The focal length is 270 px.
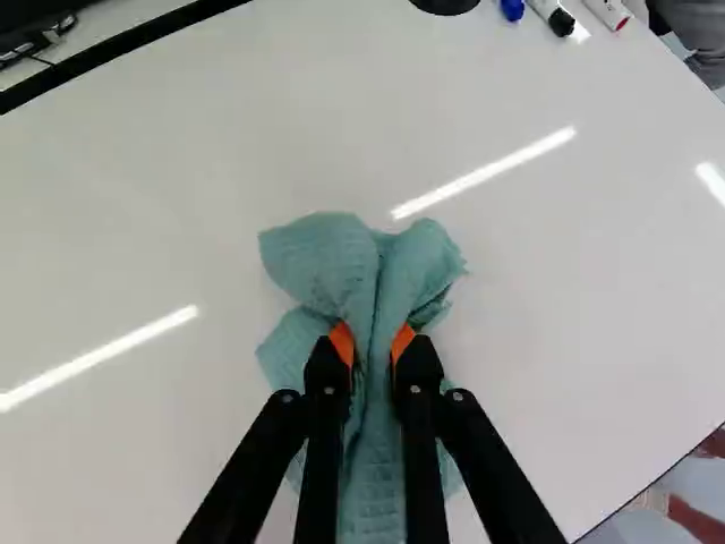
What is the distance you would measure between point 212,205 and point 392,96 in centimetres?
20.5

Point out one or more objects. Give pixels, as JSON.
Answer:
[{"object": "green towel", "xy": [323, 264]}]

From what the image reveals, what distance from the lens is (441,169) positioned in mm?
252

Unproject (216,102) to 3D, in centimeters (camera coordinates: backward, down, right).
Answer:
(-27.1, -18.3, -15.6)

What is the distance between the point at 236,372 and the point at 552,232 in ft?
0.940

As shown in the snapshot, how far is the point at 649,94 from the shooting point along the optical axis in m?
0.272

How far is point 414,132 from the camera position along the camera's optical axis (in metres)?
0.262

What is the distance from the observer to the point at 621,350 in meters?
0.211

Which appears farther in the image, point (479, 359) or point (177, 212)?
point (177, 212)

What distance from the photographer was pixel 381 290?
0.148m

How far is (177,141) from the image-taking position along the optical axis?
26.0cm

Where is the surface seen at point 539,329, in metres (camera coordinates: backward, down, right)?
(-0.215, 0.037, 0.134)

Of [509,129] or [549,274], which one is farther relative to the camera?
[509,129]

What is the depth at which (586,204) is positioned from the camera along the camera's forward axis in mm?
242

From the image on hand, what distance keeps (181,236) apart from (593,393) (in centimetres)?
35.8

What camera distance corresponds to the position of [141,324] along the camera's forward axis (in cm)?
21.7

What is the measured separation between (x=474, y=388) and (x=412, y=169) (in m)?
0.195
